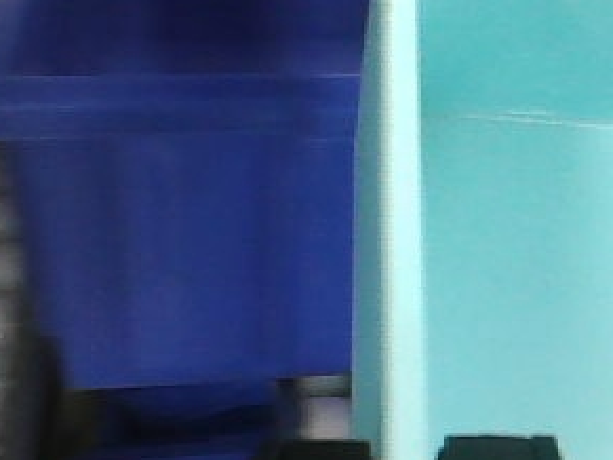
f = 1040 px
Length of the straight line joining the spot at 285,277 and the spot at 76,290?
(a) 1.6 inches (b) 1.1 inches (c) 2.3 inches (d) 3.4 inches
(d)
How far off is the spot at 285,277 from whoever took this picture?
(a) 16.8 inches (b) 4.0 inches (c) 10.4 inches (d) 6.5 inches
(a)
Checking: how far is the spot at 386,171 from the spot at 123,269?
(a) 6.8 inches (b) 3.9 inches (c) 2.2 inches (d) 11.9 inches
(d)
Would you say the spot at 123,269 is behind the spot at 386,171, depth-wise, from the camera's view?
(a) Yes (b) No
(a)
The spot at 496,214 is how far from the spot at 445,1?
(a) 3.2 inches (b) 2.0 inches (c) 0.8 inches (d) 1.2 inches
(b)
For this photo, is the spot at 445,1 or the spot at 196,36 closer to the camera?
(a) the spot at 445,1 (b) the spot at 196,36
(a)
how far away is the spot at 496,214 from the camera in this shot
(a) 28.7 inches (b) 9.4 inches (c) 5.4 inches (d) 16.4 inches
(b)
